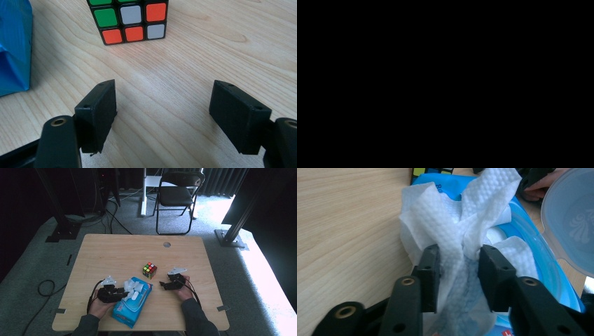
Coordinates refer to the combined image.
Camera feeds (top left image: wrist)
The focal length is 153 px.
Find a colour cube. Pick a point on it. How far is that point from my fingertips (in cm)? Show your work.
Where the fingertips would meet: pixel (160, 95), depth ≈ 11.2 cm
Colour cube: pixel (128, 19), depth ≈ 11.4 cm
Ahead = object depth − fingertip depth = 11.4 − 11.2 = 0.2 cm
Right of the fingertips ≈ -2.4 cm
Down from the fingertips ≈ -5.7 cm
Total distance = √(ahead² + right² + down²) = √(0.2² + (-2.4)² + (-5.7)²) = 6.2 cm
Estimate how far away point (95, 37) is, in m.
0.141
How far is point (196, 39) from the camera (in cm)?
13.8
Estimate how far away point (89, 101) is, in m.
0.067
